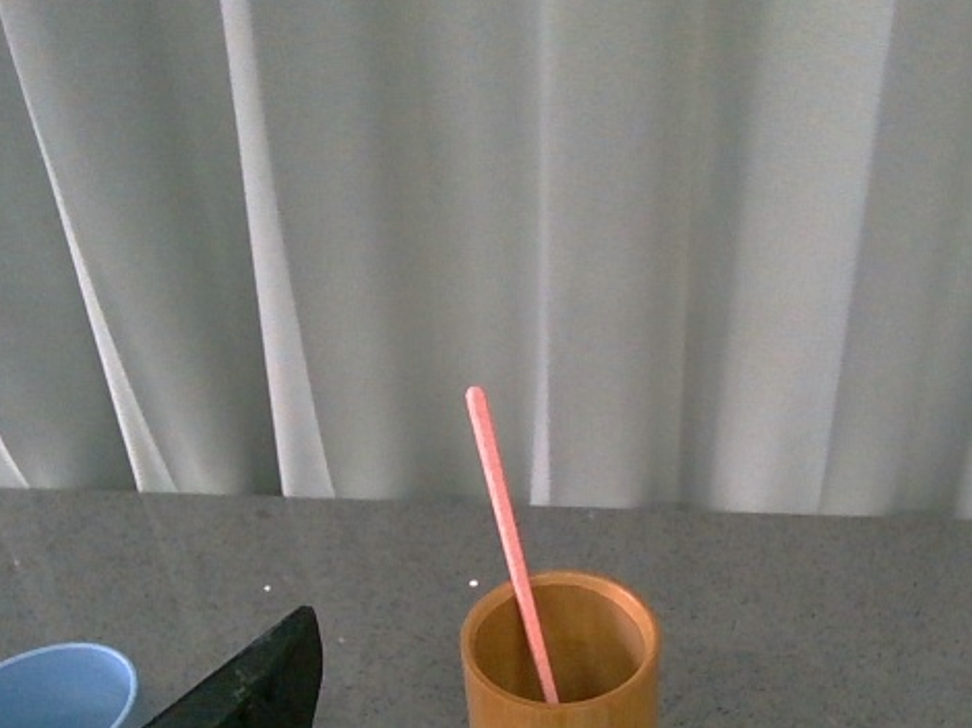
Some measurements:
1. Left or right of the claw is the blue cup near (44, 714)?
Left.
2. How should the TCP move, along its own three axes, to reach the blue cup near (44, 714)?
Left by 251 mm, down by 222 mm, forward by 184 mm.
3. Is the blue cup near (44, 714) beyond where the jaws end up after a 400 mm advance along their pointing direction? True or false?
False.
